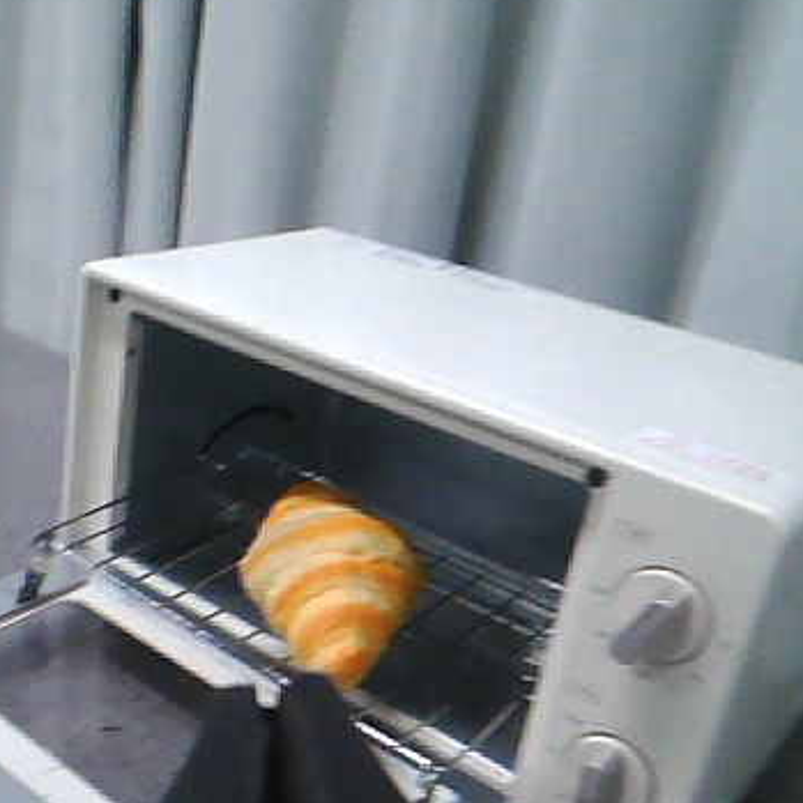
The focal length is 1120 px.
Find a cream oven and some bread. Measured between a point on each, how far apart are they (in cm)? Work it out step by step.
Cream oven: pixel (640, 502), depth ≈ 42.1 cm
Bread: pixel (327, 571), depth ≈ 51.0 cm
Gap across the image ≈ 11.8 cm
Depth gap = 51.0 - 42.1 = 8.9 cm
Total distance = √(gap across the image² + depth gap²) = √(11.8² + 8.9²) = 14.8 cm
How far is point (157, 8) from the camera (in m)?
0.90
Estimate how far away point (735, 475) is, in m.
0.42
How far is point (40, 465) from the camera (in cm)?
83.9
